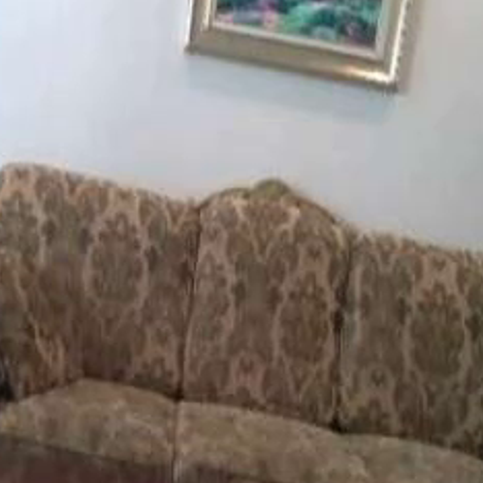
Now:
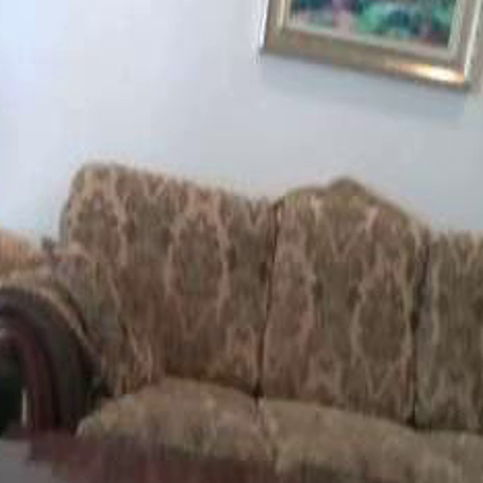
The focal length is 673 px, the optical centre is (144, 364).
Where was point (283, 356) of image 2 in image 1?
[204, 357]
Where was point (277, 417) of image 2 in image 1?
[188, 420]
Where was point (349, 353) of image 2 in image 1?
[271, 355]
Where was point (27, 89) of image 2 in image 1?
out of view
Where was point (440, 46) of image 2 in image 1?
[366, 45]
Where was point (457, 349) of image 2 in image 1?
[379, 351]
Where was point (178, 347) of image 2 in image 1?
[97, 349]
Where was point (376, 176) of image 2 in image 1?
[302, 176]
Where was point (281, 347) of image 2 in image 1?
[202, 349]
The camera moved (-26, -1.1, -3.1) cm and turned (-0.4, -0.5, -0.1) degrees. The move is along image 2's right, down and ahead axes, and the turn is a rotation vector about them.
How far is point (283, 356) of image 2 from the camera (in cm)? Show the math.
In image 1: (204, 357)
Lens distortion: small
Corrected for the turn = (204, 357) rotated by (0.4, 0.5, 0.1) degrees = (210, 352)
Shift in x = 210 - 283 = -73 px
Pixels from centre = 210 - 144 = 66 px
Depth = (focal length · move right - pixels from centre · move ahead) / shift = (673 · (-26) - 66 · (-3.1)) / (-73) = (-17498 - (-204.6)) / (-73) = -17293.4 / (-73) = 236.9 cm
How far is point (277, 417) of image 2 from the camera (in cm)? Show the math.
In image 1: (188, 420)
Lens distortion: small, but non-square pixels can throw off triangulation
Depth by eye ≈ 209.4 cm
